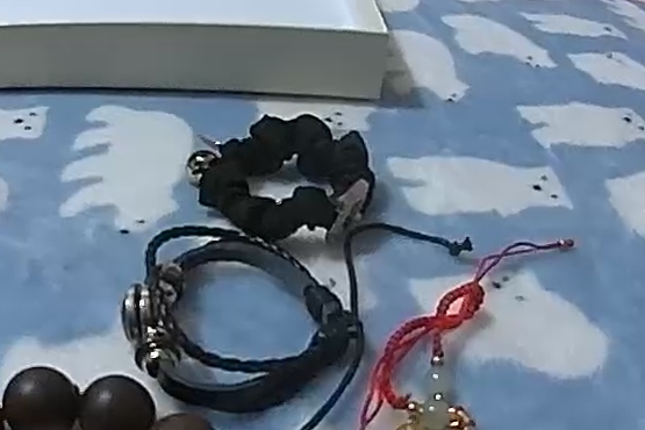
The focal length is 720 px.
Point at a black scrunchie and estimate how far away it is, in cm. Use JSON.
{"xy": [331, 160], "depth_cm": 25.8}
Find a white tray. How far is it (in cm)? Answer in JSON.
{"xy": [157, 4], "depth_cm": 42.3}
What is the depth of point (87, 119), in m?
0.304
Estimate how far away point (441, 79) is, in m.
0.351
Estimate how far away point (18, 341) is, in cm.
19.9
